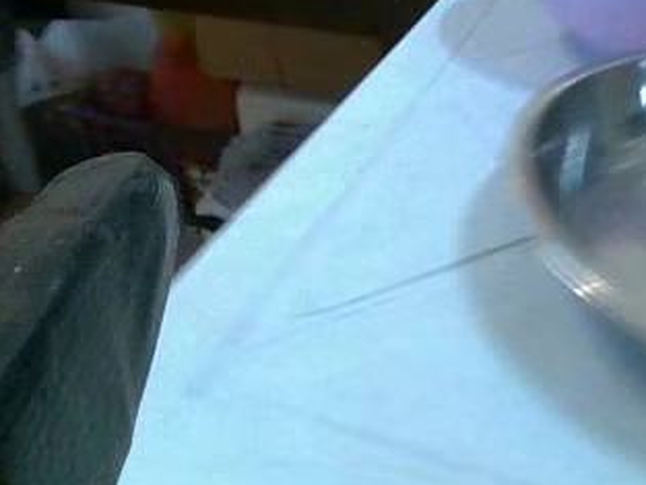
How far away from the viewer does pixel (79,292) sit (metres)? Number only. 0.072
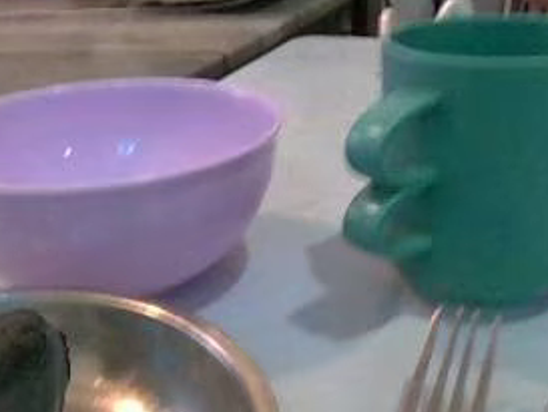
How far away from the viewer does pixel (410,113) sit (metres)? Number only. 0.251
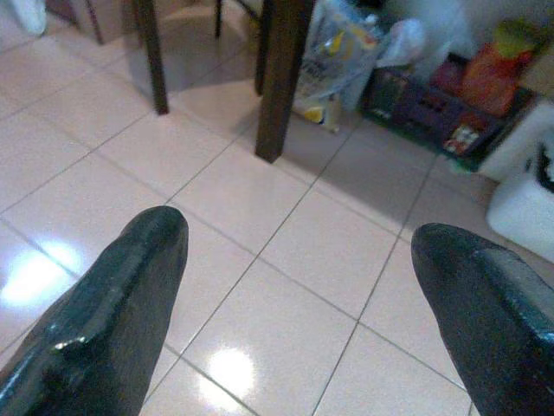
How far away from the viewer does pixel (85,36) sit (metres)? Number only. 1.170
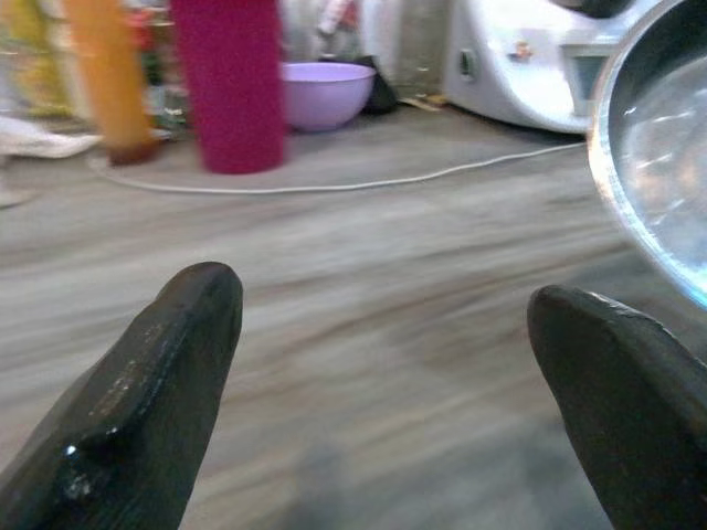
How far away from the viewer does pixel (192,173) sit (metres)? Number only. 0.398
